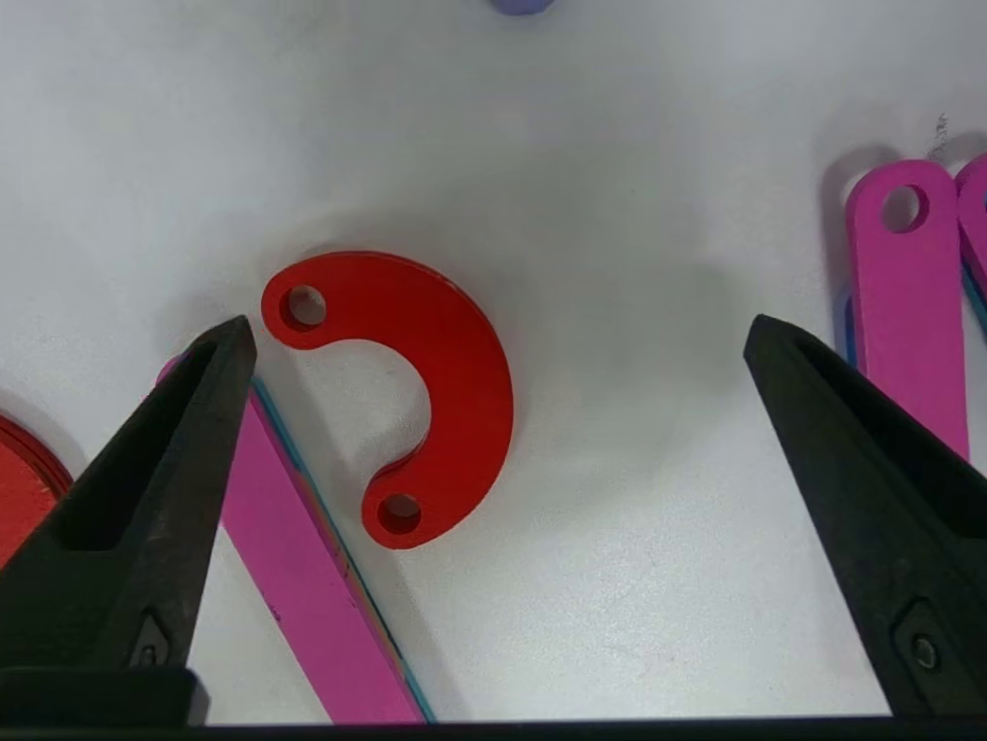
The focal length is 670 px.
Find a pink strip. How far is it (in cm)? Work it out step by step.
Pixel: (907, 260)
Endpoints: (855, 315), (960, 308)
Span in pixels = √((960 - 855)² + (315 - 308)²) = 105 px
True span ≈ 2.1 cm
Distance = focal length · true span / span in pixels = 670 · 2.1 / 105 = 13.4 cm
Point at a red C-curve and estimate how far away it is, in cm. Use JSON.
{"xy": [395, 305], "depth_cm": 14.2}
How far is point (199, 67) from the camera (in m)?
0.138
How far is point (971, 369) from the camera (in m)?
0.146
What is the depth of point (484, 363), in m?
0.143
